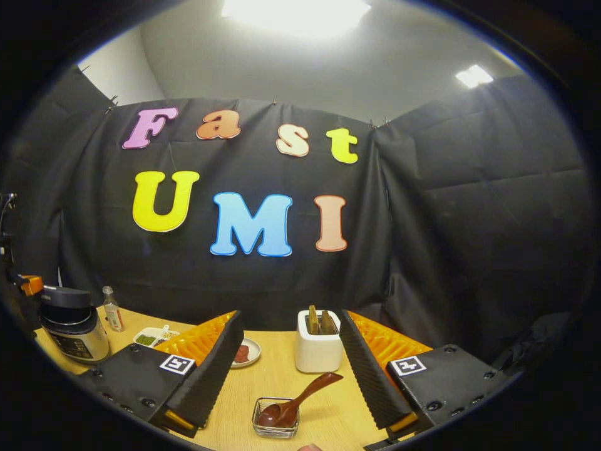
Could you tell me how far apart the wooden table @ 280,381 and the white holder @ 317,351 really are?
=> 15.2 cm
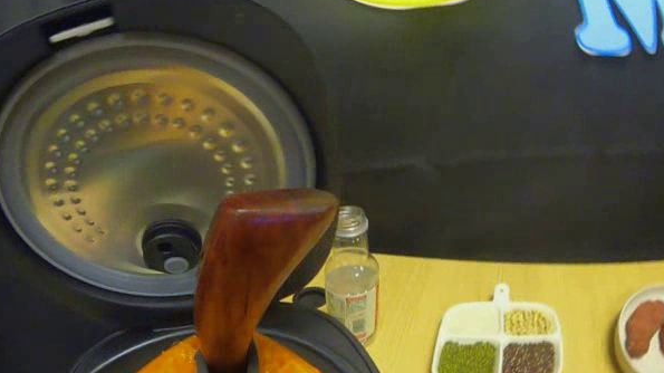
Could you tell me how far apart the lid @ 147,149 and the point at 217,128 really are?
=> 5.0 cm
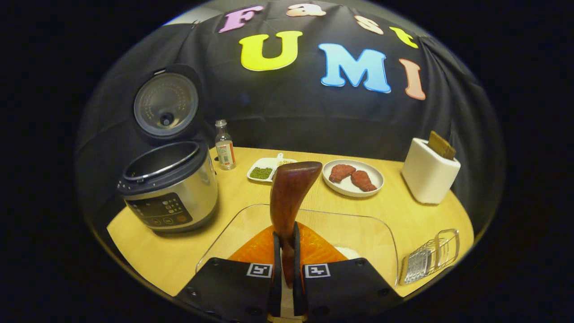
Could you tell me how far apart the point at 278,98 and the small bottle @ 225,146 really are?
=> 40.4 cm
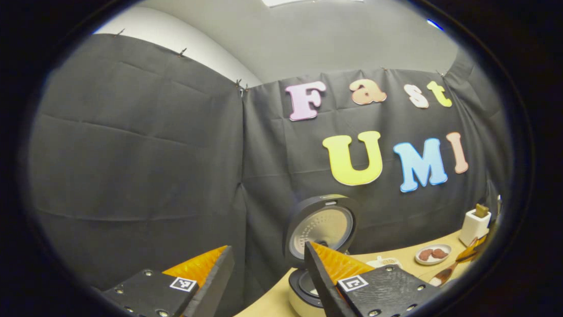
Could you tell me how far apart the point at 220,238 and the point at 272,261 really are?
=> 41.8 cm
